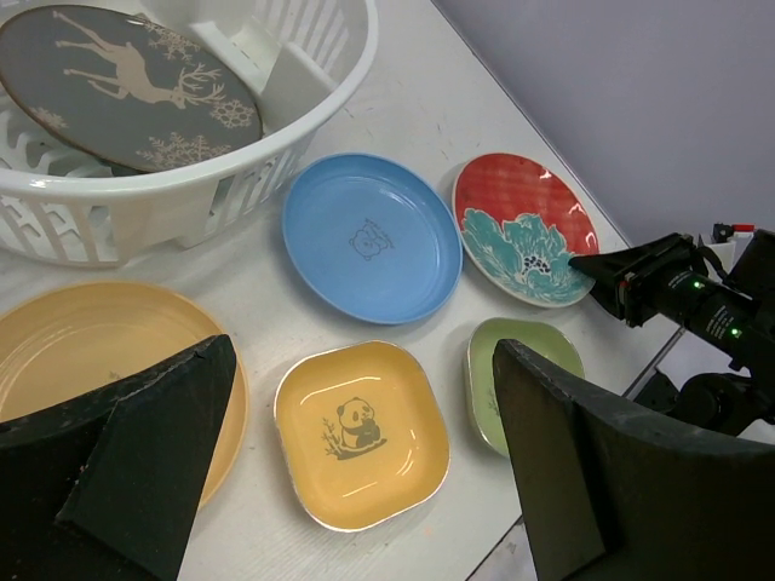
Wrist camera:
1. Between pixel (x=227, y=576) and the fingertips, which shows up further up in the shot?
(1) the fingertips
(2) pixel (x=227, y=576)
(1)
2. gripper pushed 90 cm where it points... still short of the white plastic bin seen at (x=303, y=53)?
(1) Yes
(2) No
(2)
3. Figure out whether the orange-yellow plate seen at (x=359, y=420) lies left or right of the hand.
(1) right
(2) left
(2)
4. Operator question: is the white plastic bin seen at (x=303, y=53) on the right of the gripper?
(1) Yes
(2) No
(2)
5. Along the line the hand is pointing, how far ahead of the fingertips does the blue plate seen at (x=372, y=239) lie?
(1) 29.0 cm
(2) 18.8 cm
(1)
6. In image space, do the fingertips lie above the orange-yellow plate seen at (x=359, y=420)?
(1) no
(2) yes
(2)
